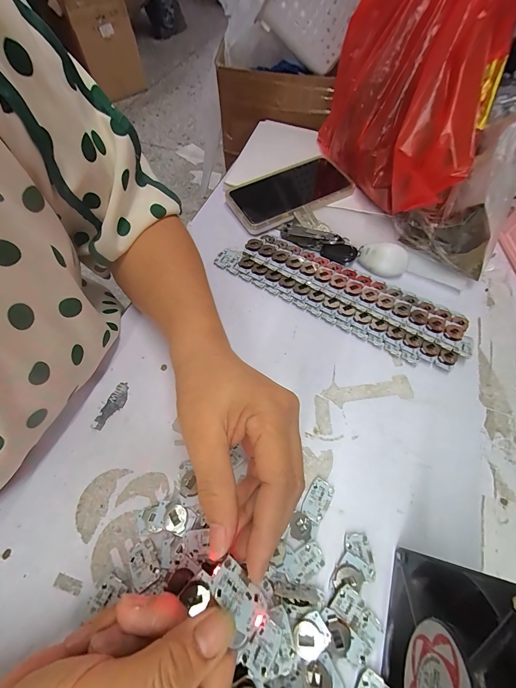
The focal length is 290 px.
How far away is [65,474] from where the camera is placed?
9.18 inches

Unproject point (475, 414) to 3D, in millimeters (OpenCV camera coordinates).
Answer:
(203, 65, 267)

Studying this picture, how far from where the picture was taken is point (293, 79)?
47.1 centimetres

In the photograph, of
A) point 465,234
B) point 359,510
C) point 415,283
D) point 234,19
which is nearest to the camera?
point 359,510

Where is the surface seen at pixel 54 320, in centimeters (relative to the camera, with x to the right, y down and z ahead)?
(-14.3, -1.7, 20.0)

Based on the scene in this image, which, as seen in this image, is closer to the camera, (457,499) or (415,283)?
(457,499)

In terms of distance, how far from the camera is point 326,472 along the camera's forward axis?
24.2cm

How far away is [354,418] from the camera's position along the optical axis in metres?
0.26

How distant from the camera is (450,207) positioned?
0.30 m

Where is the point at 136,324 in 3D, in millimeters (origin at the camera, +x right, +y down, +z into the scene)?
(-129, -20, 302)

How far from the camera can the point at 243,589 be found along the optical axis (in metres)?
0.14

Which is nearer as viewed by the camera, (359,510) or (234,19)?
(359,510)

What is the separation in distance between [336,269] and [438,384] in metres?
0.16

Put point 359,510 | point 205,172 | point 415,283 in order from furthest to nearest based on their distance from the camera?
point 205,172 > point 415,283 > point 359,510

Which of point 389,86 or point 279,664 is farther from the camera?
point 389,86

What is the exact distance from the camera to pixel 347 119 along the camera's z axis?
0.48m

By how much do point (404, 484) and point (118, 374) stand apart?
27.5 cm

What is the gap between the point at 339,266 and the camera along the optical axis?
0.33m

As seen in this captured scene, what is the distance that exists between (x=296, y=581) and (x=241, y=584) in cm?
8.4

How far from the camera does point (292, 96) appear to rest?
1.605 feet

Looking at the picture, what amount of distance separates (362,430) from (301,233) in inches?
9.53

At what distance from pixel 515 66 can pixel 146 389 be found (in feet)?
1.78

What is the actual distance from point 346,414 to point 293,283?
0.15 m
